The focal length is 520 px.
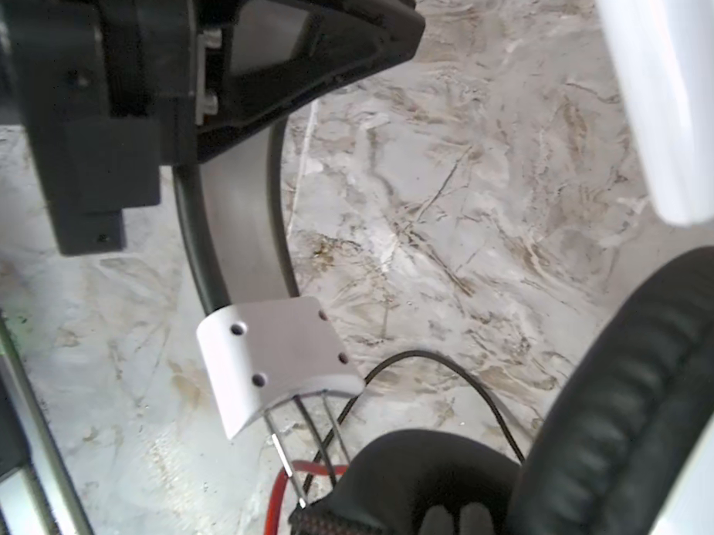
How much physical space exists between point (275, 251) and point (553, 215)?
1.119ft

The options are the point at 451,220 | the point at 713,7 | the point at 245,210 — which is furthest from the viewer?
the point at 451,220

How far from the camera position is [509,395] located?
1.374 ft

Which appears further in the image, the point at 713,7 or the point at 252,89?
the point at 252,89

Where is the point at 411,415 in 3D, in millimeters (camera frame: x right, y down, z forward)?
(47, 112, 427)

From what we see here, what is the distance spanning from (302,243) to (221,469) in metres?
0.180

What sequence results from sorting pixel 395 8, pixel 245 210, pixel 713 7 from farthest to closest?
1. pixel 245 210
2. pixel 395 8
3. pixel 713 7

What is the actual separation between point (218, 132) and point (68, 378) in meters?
0.389

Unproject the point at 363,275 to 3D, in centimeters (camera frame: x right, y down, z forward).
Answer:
(0.9, 0.6, 46.6)

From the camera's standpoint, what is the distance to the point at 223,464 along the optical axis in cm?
44.1

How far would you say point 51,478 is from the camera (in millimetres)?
458

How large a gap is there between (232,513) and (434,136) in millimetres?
343

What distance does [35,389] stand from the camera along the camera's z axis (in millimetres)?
480

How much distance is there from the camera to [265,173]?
18.6cm

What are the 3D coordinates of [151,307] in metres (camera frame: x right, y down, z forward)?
(-0.167, 0.031, 0.486)

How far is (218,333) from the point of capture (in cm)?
16.5

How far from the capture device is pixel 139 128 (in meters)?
0.112

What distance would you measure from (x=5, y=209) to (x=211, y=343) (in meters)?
0.457

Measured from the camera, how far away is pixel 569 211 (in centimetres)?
45.4

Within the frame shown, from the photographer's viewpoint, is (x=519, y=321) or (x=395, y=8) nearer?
(x=395, y=8)

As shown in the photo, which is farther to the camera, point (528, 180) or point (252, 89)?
point (528, 180)

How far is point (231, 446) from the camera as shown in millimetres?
443

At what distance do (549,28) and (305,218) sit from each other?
0.315 meters
